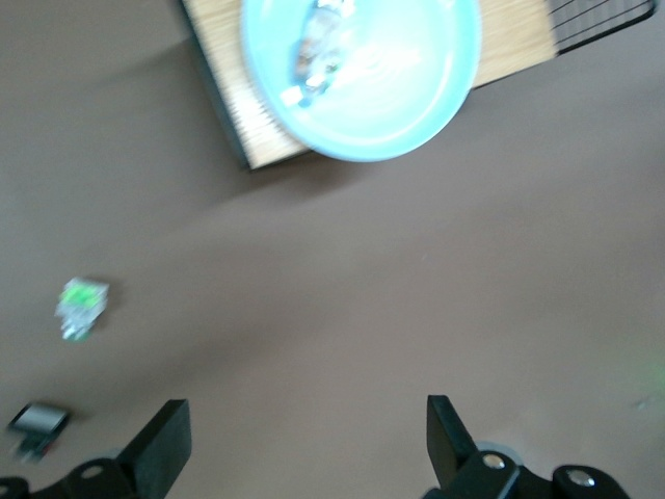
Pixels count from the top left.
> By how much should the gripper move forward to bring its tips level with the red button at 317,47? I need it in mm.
135 millimetres
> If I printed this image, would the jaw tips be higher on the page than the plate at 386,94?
no
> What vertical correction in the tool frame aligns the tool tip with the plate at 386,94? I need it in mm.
178 millimetres up
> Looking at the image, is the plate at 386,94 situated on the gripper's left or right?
right
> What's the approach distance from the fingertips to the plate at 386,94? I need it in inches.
7.2 inches
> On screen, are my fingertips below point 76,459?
no
